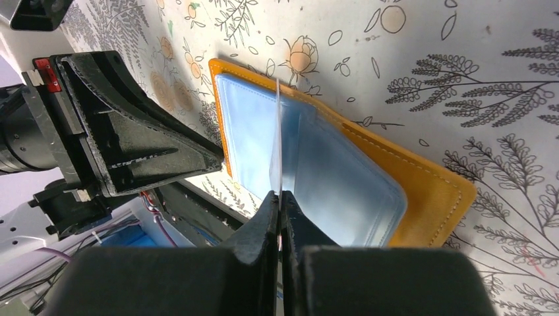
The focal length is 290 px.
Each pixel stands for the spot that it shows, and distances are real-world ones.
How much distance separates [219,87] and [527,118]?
149 millimetres

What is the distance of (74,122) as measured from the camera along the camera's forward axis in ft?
0.61

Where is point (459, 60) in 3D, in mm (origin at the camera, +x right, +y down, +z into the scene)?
(58, -33, 93)

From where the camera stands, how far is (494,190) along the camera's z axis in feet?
0.34

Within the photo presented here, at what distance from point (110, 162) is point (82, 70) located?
0.211ft

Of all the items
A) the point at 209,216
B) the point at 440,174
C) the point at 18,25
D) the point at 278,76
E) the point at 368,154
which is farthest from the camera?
the point at 209,216

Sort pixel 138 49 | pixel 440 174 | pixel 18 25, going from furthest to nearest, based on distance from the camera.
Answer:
pixel 138 49
pixel 18 25
pixel 440 174

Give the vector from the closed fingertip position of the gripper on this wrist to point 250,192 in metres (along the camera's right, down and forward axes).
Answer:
(-0.026, 0.008, 0.094)

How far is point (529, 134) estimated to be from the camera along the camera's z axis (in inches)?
3.51

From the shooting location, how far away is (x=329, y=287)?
0.03 meters

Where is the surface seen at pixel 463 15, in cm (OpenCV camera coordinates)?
(5.6, -4.5, 8.7)

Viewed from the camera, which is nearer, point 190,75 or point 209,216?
point 190,75

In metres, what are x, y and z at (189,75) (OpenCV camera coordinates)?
(-0.072, -0.067, 0.220)

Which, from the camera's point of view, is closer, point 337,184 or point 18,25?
point 337,184

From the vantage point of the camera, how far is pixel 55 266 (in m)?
0.74

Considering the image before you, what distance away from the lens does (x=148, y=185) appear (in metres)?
0.22

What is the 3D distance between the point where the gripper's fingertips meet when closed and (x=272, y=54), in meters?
0.07

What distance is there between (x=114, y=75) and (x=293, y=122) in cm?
15.3

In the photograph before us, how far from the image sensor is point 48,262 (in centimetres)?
73.0

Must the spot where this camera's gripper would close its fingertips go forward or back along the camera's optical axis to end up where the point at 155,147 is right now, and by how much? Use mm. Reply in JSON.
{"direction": "forward", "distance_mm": 67}

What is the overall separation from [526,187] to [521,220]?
15mm

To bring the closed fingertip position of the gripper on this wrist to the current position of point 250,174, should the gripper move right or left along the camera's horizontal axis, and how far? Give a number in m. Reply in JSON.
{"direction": "left", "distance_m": 0.022}

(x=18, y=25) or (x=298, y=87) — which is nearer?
(x=298, y=87)

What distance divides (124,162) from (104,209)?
327mm

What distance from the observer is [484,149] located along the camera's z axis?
100 mm

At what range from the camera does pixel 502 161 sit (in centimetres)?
9.8
